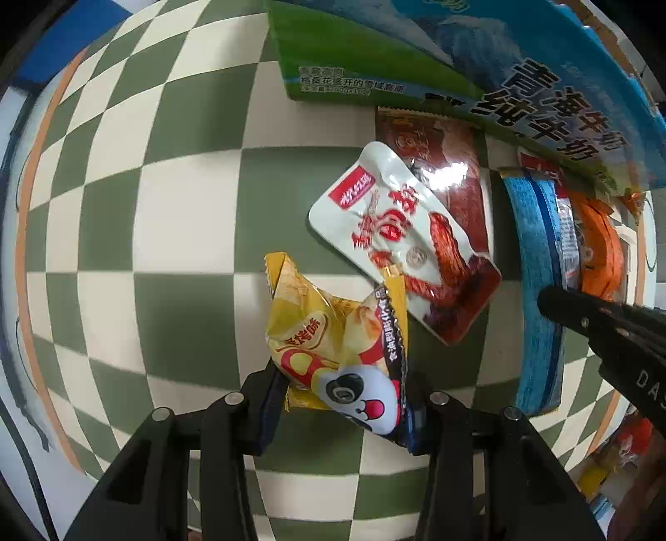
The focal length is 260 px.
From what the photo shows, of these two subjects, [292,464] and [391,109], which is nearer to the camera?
[391,109]

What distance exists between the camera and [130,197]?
136 mm

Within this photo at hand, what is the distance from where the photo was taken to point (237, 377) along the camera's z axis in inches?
5.85

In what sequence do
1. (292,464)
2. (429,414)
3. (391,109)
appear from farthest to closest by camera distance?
(292,464), (391,109), (429,414)

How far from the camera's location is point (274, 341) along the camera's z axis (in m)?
0.10

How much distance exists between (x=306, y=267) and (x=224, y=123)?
0.11m

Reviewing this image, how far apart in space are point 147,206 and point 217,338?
4.15 inches

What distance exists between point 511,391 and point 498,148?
18.9 cm

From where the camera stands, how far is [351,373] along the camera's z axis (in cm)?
8.1

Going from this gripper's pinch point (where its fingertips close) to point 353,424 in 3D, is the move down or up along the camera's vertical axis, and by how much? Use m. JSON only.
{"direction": "down", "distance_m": 0.061}

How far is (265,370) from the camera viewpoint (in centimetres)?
9.5

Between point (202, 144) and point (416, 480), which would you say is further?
point (416, 480)

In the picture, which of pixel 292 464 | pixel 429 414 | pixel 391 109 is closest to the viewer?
pixel 429 414

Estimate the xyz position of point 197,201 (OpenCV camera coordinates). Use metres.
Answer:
(-0.086, -0.051, 0.138)

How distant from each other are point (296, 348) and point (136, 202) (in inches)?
6.24

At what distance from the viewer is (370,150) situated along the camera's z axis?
0.439 feet

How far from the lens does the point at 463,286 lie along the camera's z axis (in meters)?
0.14

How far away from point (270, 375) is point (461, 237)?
128 mm

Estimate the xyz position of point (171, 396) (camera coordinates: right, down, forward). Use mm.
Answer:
(-122, 85, 149)

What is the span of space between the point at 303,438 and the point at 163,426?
11.8 cm

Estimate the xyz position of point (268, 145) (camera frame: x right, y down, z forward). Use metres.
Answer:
(-0.041, -0.085, 0.137)

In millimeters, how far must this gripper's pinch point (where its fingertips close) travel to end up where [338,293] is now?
33

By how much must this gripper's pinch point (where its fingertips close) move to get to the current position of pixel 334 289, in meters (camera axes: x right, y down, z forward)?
(0.000, -0.031, 0.015)

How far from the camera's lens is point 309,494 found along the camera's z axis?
0.16 meters

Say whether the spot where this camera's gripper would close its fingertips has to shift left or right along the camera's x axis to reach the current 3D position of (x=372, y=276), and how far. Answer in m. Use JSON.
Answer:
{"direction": "right", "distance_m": 0.021}

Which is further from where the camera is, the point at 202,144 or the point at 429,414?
the point at 202,144

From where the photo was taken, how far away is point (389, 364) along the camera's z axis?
8.2 cm
